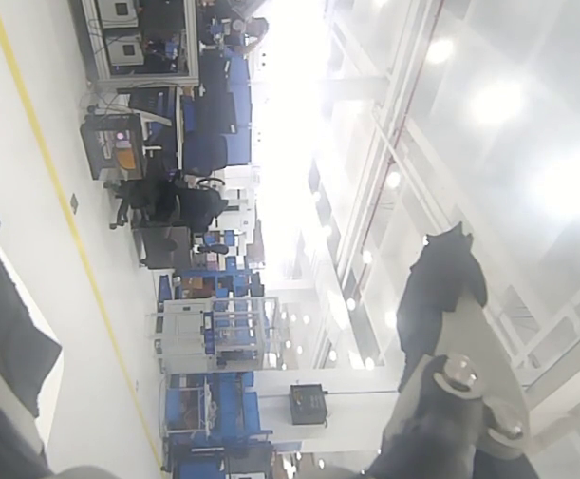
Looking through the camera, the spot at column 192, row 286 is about 5.938 m away.
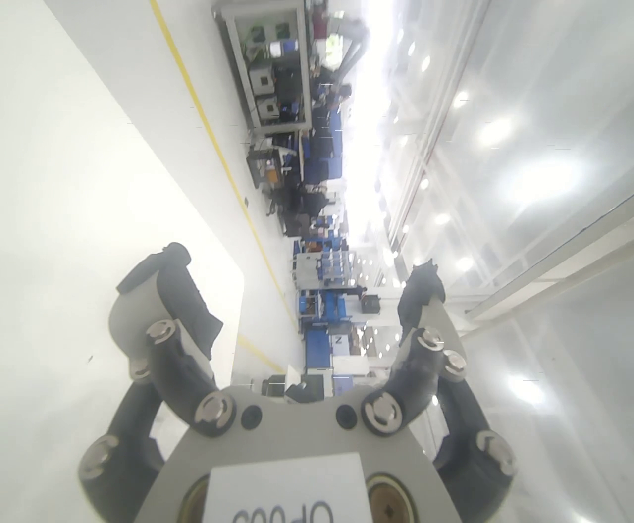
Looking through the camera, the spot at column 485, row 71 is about 4.074 m away.
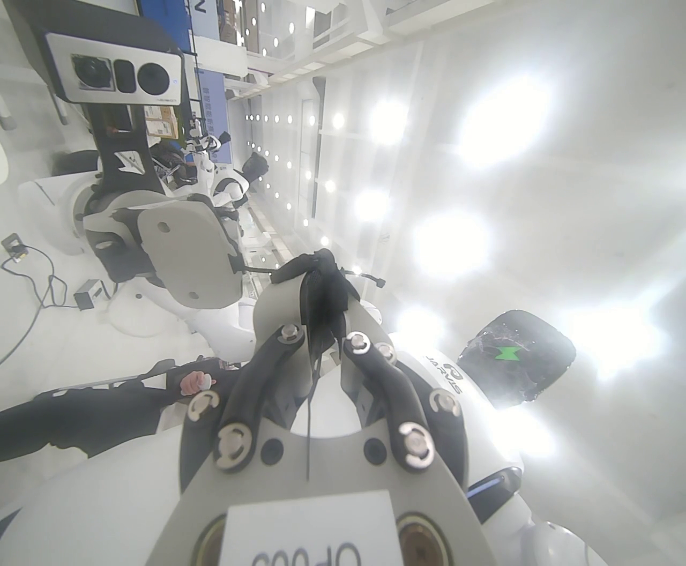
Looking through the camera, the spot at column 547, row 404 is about 2.905 m away.
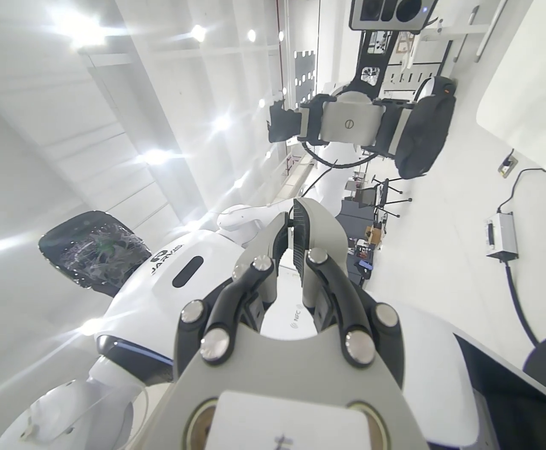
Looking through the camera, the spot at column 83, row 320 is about 2.720 m away.
